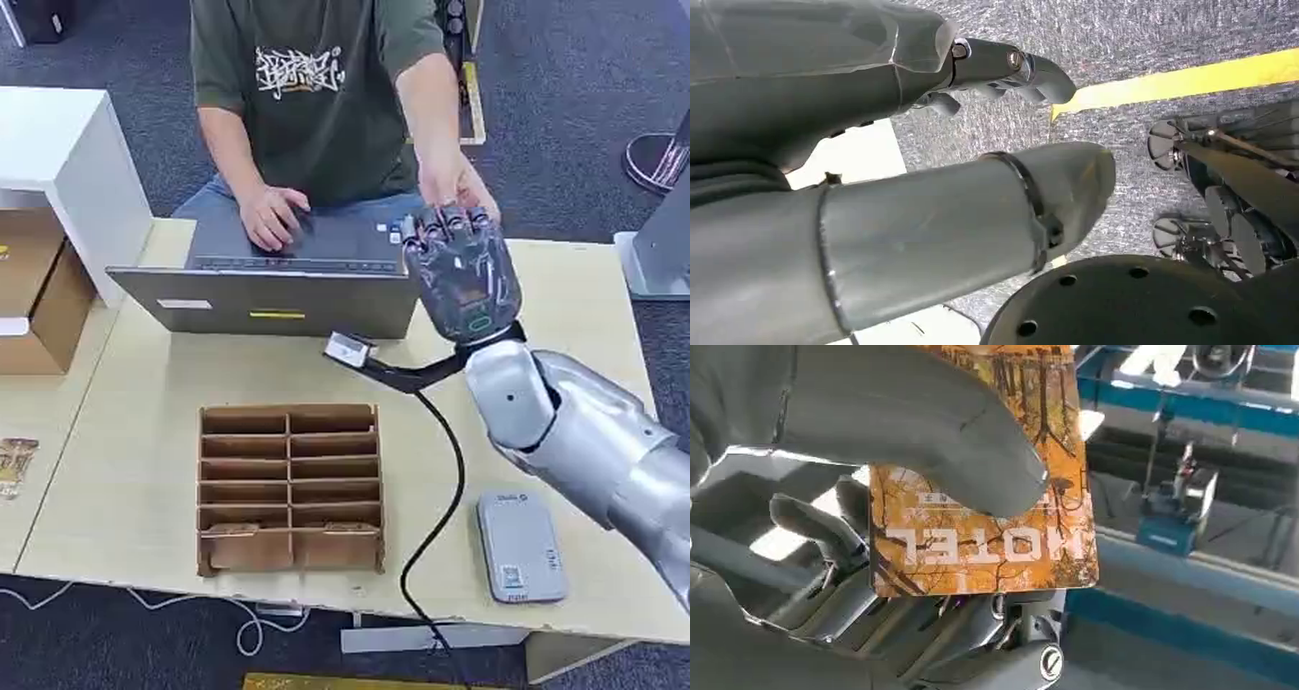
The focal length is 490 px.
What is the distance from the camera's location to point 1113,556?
2.672 meters

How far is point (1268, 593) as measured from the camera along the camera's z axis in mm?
2270

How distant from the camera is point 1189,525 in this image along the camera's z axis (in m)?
2.261

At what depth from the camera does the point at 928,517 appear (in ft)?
0.390

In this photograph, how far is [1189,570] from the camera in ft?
8.053

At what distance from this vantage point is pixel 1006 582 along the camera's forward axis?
0.390ft

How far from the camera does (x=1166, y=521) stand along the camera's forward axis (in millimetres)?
2318

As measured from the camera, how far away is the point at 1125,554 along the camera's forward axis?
102.96 inches

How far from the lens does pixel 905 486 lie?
0.119 m
